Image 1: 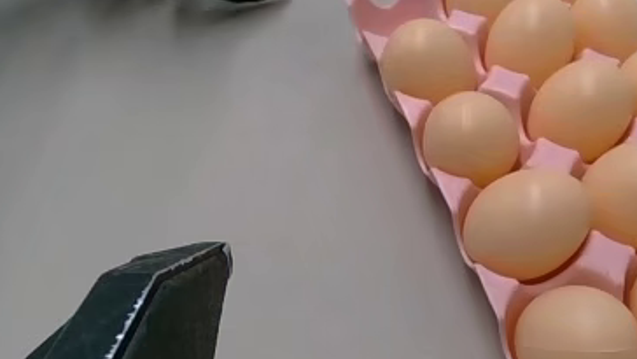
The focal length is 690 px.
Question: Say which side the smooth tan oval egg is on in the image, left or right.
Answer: Right

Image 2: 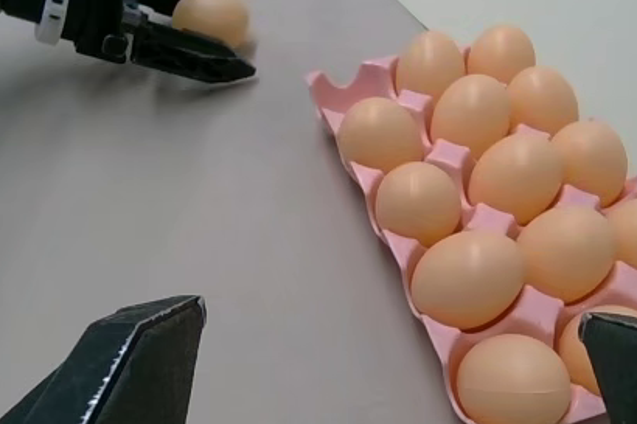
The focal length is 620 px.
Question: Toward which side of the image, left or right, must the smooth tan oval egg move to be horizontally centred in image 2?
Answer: Left

